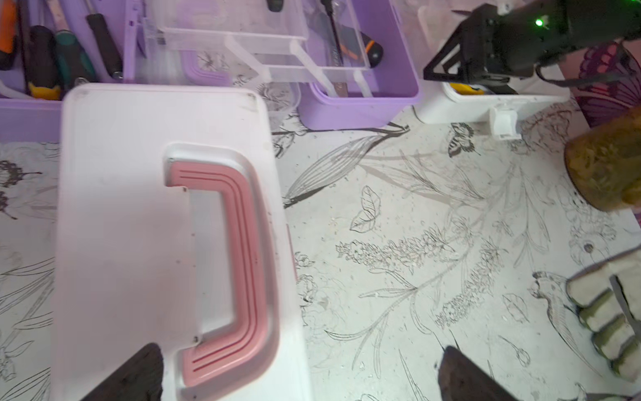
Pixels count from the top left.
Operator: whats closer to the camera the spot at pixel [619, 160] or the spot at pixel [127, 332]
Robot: spot at pixel [127, 332]
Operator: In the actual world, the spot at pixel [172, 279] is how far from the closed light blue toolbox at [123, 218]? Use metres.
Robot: 0.046
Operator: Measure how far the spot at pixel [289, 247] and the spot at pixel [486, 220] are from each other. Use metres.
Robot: 0.368
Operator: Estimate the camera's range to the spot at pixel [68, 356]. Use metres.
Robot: 0.135
